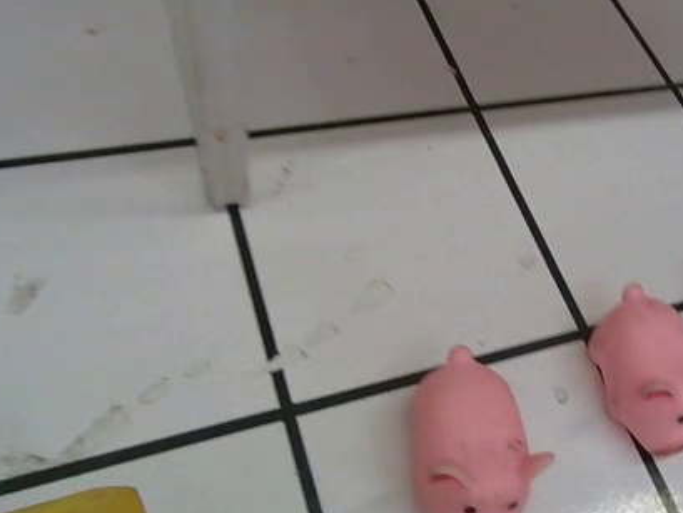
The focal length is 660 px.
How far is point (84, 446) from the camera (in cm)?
16.8
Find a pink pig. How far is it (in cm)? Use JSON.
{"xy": [473, 465], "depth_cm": 16.2}
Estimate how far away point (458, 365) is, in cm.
17.8
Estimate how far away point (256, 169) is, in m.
0.22
